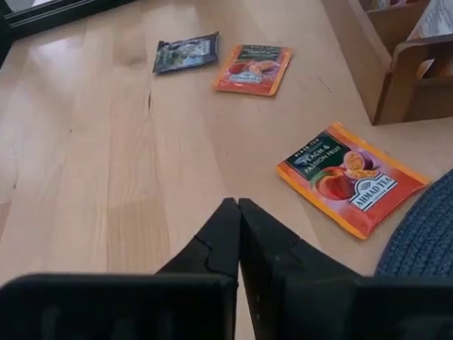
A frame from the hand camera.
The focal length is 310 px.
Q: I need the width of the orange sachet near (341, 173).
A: 7.4 cm
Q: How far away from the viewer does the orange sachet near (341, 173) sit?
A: 21.0 cm
